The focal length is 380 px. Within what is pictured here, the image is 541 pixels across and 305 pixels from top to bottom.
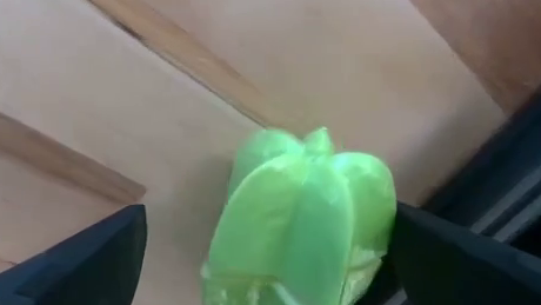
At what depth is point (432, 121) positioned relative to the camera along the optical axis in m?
0.131

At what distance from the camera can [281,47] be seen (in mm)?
104

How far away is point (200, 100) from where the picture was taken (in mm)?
104

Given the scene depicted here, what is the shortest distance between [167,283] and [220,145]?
5.7 cm

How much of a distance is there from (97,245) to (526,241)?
0.139 m

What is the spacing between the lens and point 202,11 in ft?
0.305

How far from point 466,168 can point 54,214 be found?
138 mm

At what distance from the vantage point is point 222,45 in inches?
3.88

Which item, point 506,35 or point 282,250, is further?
point 506,35

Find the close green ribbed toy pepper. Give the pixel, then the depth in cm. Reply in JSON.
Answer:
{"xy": [305, 240], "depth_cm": 9.5}

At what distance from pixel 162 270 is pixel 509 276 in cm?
10.0

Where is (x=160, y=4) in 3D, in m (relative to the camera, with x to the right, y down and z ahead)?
(-0.026, -0.035, 0.089)

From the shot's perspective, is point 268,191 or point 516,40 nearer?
point 268,191

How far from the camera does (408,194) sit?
0.145 metres

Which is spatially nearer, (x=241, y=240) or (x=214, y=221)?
(x=241, y=240)

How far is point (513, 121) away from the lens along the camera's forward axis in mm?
139

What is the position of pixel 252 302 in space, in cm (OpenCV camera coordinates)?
(-0.5, 4.0, 10.2)

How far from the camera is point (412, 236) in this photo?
9.7cm
